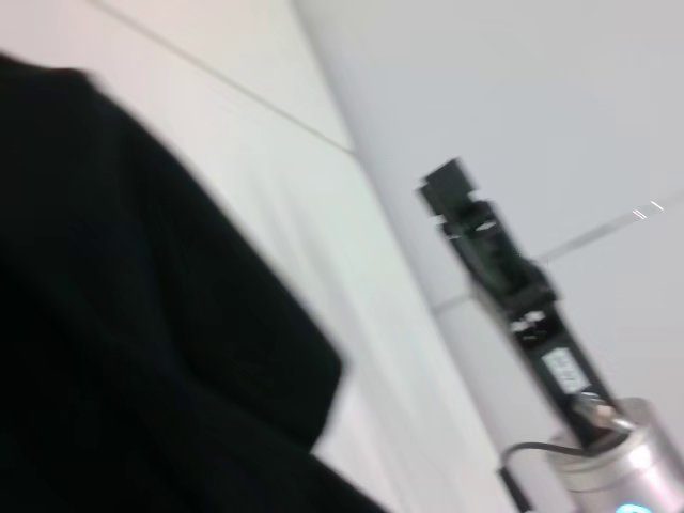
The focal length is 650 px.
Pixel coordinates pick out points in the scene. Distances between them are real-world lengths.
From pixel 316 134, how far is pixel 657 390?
15.89 inches

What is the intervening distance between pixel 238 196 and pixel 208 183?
3.0 cm

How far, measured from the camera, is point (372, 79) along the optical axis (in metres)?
0.741

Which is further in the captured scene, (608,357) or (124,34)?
(608,357)

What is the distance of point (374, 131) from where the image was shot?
739mm

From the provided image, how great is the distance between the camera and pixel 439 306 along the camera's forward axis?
0.699 m

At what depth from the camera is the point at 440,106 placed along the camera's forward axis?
0.710 metres

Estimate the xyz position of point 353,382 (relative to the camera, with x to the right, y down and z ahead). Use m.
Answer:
(0.012, 0.075, 0.405)

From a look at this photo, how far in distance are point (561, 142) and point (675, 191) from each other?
115 mm

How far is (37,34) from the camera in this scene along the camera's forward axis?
283 millimetres

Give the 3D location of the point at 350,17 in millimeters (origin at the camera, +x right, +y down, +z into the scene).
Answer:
(18, -280, 752)

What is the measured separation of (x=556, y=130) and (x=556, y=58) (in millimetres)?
74

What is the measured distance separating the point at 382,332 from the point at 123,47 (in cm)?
26.8

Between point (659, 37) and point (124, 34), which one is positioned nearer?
point (124, 34)

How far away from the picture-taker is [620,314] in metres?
0.638

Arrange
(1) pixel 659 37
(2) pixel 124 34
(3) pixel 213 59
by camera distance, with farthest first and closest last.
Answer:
(1) pixel 659 37 → (3) pixel 213 59 → (2) pixel 124 34

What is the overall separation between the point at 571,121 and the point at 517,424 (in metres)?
0.313

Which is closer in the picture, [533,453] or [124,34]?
[124,34]

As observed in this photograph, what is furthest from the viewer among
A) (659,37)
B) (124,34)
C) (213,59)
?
(659,37)

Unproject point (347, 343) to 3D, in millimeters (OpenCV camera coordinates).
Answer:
(9, 54, 424)

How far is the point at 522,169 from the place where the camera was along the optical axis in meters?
0.675

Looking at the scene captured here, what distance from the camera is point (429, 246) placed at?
71.2 cm

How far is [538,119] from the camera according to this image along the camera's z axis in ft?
2.197
